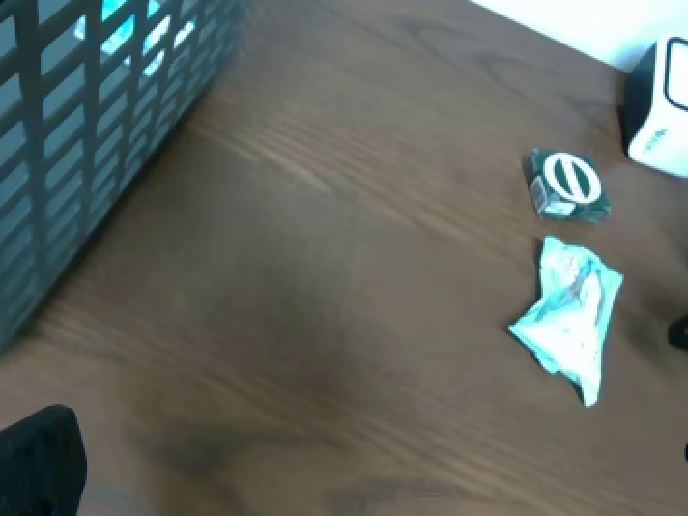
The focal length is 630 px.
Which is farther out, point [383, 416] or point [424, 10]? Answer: It would be point [424, 10].
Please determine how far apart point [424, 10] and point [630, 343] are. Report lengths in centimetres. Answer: About 39.8 cm apart.
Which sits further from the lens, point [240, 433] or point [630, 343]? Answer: Point [630, 343] lies farther out.
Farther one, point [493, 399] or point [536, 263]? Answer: Point [536, 263] is the more distant one.
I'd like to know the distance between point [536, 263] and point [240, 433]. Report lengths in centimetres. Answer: It's about 27.3 cm.
